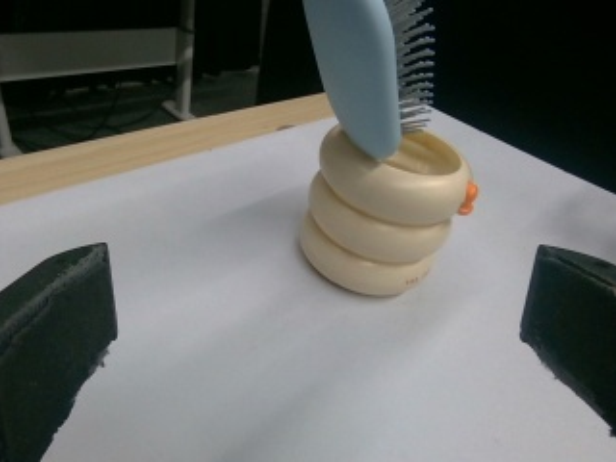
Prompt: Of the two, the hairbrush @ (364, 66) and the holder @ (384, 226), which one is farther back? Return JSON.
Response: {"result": "holder"}

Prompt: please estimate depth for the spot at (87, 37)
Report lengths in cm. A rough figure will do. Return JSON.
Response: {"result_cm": 143}

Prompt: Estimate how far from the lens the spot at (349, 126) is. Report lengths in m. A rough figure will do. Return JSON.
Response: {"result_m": 0.24}

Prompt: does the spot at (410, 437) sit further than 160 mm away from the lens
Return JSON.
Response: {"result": true}

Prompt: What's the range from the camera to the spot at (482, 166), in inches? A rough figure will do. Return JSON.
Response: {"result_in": 21}

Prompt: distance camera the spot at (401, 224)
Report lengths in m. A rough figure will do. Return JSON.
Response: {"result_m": 0.26}

